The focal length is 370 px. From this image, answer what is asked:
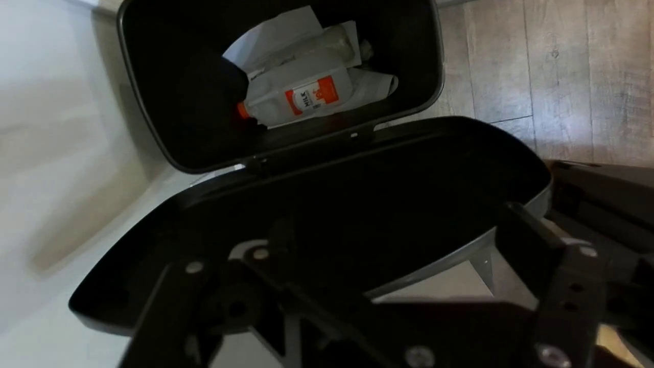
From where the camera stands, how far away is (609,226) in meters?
0.860

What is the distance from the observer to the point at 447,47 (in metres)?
1.018

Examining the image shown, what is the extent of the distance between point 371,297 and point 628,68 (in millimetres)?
1161

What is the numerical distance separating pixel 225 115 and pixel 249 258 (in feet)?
2.241

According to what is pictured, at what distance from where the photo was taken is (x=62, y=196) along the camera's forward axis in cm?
44.0

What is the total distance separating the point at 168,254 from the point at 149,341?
363 mm

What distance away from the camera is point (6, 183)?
0.377 m

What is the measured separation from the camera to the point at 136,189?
1.864 feet

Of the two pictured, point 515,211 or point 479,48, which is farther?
point 479,48

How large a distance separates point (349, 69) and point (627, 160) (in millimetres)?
835

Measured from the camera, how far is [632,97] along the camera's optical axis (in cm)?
101.9

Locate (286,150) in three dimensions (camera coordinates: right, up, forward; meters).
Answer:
(-0.060, 0.050, 0.538)

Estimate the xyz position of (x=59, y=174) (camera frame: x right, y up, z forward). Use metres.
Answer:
(-0.316, 0.012, 0.439)

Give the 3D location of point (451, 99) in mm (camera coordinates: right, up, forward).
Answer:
(343, 240, 1049)

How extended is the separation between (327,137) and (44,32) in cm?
36.4

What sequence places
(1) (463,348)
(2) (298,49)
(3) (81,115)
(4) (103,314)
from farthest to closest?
(2) (298,49) → (3) (81,115) → (4) (103,314) → (1) (463,348)

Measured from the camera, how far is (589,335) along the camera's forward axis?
0.246ft

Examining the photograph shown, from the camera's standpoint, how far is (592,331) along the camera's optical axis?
77mm

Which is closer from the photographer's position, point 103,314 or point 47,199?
point 103,314

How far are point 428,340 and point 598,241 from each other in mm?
1027

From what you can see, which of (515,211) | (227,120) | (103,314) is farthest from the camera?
(227,120)

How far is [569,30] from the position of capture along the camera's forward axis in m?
0.991

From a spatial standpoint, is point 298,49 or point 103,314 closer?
point 103,314
